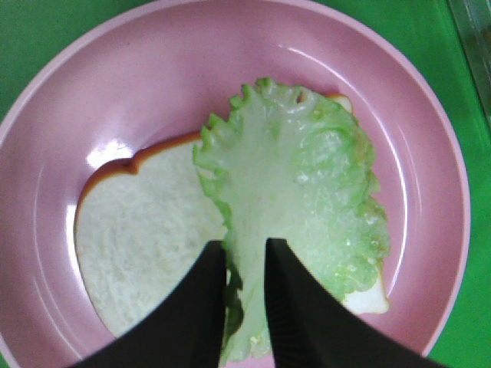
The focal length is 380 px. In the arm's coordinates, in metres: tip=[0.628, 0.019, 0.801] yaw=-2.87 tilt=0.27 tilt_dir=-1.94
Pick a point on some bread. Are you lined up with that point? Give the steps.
Bread: at (145, 245)
Going straight down, the gripper lands at: (226, 227)
Offset right in the picture ~ -0.033 m
Offset up in the picture ~ -0.007 m
Picture right, in the arm's axes = (cos(yaw), sin(yaw)) = (cos(-2.87), sin(-2.87)) = (-0.963, -0.268)
Picture up, in the arm's axes = (-sin(yaw), cos(yaw)) = (0.268, -0.963)
Move = offset right * picture right + offset up * picture up = -0.033 * (-0.963, -0.268) + (-0.007) * (0.268, -0.963) = (0.030, 0.016) m
Target = tip + move = (0.628, 0.019) + (0.030, 0.016) = (0.658, 0.035) m
Length of the move = sqrt(0.030**2 + 0.016**2) = 0.034 m
Lined up (within 0.02 m)? 0.034 >= 0.02, so no
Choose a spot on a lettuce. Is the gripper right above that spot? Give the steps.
Lettuce: at (299, 191)
Going straight down, the gripper lands at: (226, 227)
Offset right in the picture ~ 0.026 m
Offset up in the picture ~ 0.019 m
Picture right, in the arm's axes = (cos(yaw), sin(yaw)) = (cos(-2.87), sin(-2.87)) = (-0.963, -0.268)
Picture up, in the arm's axes = (-sin(yaw), cos(yaw)) = (0.268, -0.963)
Move = offset right * picture right + offset up * picture up = 0.026 * (-0.963, -0.268) + 0.019 * (0.268, -0.963) = (-0.020, -0.025) m
Target = tip + move = (0.628, 0.019) + (-0.020, -0.025) = (0.608, -0.006) m
Length of the move = sqrt((-0.020)**2 + (-0.025)**2) = 0.032 m
Lined up (within 0.02 m)? 0.032 >= 0.02, so no
